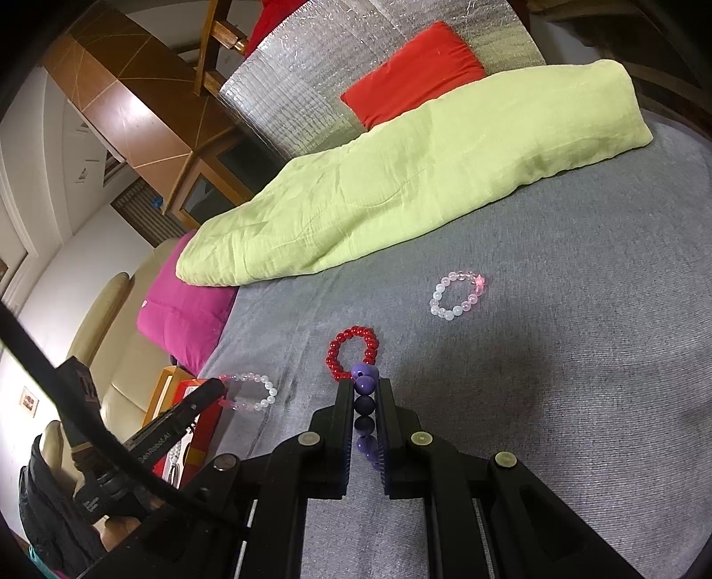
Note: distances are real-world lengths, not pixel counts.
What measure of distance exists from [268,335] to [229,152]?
32.41 inches

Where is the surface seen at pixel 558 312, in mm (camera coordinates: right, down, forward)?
(129, 0, 144)

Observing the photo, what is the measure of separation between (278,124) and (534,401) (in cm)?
104.7

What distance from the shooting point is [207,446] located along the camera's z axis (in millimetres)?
324

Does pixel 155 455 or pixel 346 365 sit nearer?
pixel 155 455

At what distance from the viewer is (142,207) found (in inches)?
124.55

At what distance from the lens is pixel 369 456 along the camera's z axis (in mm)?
119

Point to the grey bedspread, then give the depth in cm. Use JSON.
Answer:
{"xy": [556, 379], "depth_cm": 12.4}

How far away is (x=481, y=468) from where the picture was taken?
64 mm

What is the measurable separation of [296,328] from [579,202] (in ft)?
1.167

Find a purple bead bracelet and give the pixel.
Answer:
[365,401]

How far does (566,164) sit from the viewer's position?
0.187 metres

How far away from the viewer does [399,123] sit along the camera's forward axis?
312 millimetres

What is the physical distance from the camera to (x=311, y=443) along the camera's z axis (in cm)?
7.2

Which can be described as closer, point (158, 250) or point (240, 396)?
point (240, 396)

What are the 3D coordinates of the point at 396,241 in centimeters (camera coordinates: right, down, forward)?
(4.4, -8.7, 32.0)

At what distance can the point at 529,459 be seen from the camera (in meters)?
0.108

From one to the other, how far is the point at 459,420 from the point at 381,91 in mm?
797

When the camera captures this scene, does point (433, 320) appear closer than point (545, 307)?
No
